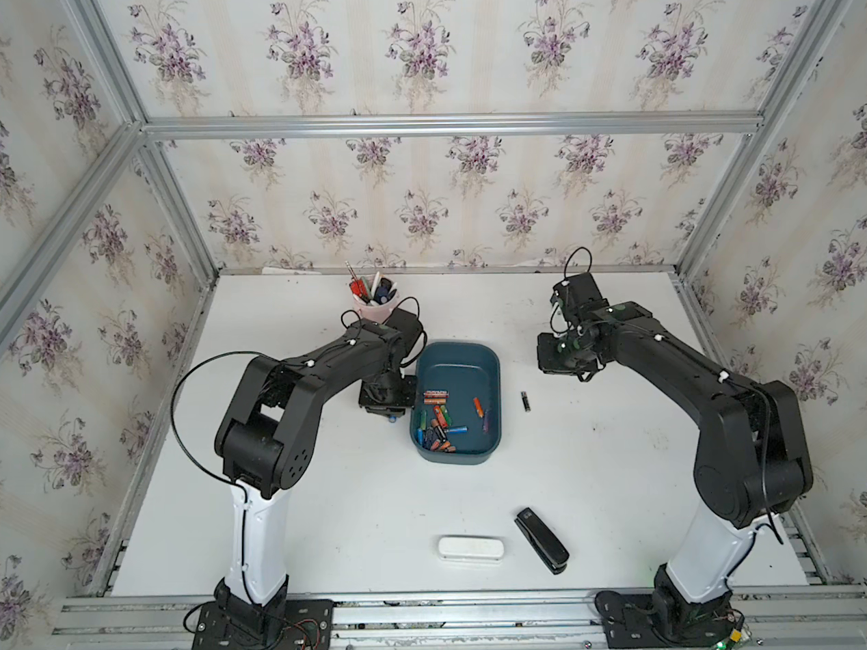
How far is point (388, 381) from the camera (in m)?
0.824
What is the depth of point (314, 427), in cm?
55.8
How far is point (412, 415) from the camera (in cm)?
90.7
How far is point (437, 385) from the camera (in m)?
1.019
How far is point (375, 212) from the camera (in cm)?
115.1
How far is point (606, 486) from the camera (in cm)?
89.2
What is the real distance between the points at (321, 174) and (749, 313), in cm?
96.1
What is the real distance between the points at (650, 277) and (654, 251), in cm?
6.5
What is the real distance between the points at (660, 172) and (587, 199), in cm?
16.1
